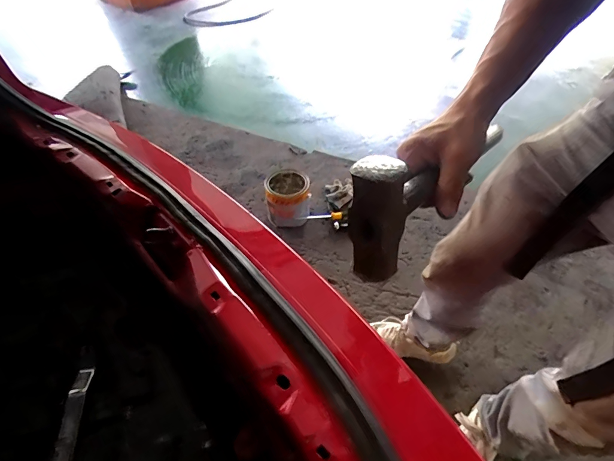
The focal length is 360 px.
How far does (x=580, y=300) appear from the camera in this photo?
3.970ft

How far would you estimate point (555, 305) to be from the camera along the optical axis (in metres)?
1.14

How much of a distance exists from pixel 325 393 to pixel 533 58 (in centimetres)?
40.6

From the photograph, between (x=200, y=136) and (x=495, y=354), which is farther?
(x=200, y=136)

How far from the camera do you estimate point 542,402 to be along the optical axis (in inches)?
24.13

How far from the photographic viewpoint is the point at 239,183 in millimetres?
1571

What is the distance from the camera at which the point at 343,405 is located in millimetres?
344

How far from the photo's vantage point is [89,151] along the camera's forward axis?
644 millimetres

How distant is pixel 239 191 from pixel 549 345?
1212 mm

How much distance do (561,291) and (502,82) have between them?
3.814ft

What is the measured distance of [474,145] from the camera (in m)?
0.36

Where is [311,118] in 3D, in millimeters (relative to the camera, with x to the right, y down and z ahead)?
(26, -634, 2039)

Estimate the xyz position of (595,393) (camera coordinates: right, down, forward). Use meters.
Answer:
(0.378, 0.214, 0.470)

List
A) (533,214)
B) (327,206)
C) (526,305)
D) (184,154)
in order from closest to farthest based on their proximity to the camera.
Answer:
(533,214)
(526,305)
(327,206)
(184,154)

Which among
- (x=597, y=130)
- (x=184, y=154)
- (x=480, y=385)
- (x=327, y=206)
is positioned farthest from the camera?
(x=184, y=154)

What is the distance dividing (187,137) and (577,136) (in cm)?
173.7

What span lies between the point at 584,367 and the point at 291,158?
54.71 inches

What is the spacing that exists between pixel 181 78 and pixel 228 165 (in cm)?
126.5

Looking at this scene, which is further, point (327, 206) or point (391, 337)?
point (327, 206)

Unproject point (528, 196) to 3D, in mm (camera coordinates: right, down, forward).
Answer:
(314, -49, 509)

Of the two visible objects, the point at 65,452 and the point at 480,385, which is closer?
the point at 65,452

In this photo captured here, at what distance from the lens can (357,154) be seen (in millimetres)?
1763

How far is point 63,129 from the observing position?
0.72 m
